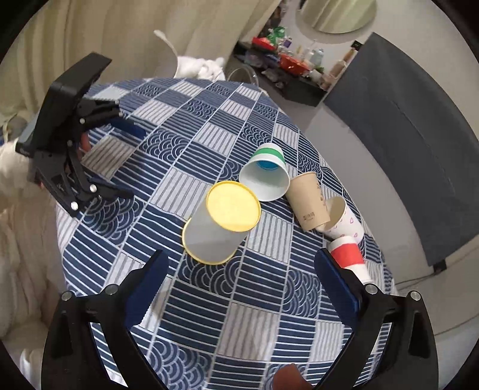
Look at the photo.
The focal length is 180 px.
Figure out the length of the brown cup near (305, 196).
Looks like 8.6 cm.
